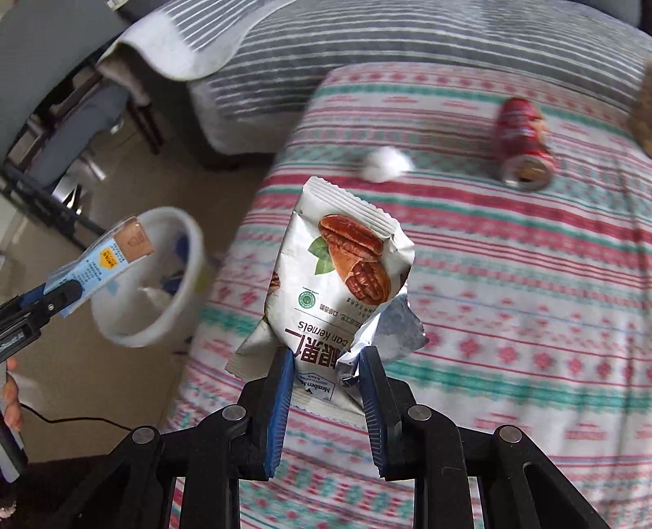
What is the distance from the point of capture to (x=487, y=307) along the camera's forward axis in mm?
180

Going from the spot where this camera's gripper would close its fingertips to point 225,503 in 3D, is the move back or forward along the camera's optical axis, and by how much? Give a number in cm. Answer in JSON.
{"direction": "back", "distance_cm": 8.8}

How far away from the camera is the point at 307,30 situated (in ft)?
1.12

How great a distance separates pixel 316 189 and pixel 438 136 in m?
0.21

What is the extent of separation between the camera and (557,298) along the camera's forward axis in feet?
0.54

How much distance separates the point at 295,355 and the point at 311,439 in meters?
0.10

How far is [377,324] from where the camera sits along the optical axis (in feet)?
0.39

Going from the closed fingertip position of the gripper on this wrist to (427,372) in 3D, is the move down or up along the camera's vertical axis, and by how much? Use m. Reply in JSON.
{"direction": "down", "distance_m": 0.031}

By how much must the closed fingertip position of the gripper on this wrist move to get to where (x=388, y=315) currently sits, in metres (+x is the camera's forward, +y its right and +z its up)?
(-0.009, 0.025, 0.017)

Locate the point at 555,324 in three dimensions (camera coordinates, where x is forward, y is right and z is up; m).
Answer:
(0.157, 0.167, -0.040)

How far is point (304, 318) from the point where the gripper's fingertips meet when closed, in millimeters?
26

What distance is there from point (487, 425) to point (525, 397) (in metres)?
0.03

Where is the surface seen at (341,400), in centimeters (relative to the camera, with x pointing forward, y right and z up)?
(11.5, 0.6, -5.7)

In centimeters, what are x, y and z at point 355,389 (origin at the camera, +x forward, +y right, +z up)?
(11.3, 1.2, -5.0)

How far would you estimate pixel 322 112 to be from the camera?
1.004 ft

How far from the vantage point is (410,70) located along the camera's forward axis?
0.30 meters

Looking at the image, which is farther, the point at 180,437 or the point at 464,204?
the point at 464,204

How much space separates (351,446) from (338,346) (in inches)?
3.91

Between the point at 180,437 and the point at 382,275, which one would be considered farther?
the point at 382,275

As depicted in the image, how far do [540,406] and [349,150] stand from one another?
0.28 metres

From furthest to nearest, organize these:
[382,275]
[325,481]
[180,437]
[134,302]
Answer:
[134,302]
[325,481]
[382,275]
[180,437]

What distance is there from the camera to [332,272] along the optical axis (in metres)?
0.11

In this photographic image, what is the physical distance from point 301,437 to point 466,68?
45.6 centimetres

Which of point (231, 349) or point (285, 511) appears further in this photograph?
point (231, 349)

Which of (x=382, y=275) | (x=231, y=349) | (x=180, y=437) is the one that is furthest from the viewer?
(x=231, y=349)

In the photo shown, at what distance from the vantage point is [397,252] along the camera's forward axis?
0.367 ft

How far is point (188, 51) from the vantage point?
435mm
